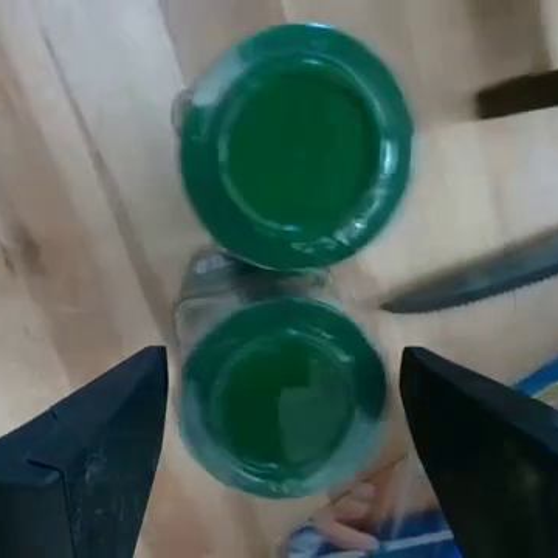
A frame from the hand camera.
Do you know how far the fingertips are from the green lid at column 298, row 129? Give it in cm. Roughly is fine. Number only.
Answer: 5
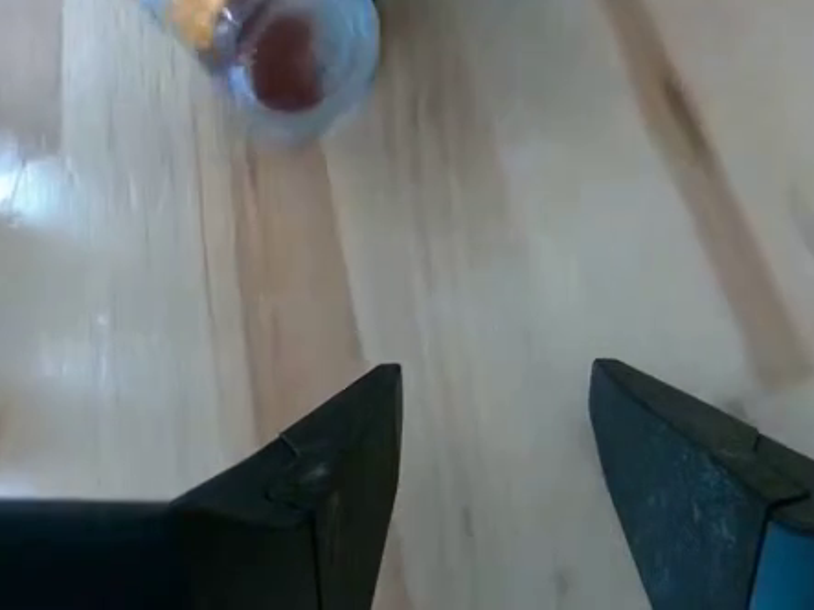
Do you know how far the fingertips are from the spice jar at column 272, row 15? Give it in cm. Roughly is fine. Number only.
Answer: 10
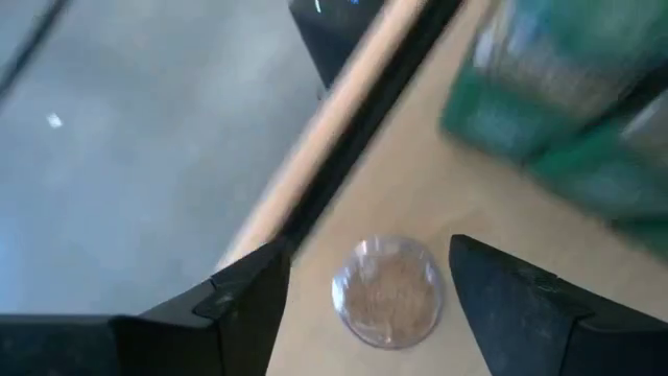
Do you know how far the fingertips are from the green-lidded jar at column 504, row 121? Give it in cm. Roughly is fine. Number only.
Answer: 8
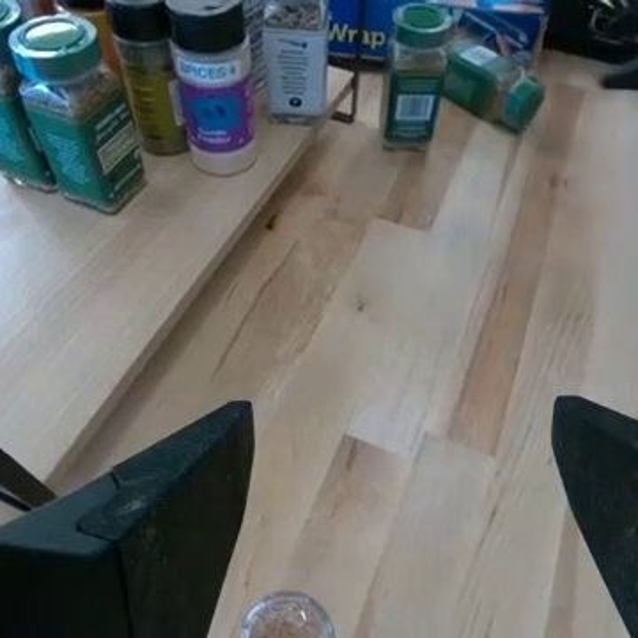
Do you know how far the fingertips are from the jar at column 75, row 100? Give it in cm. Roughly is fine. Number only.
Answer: 29
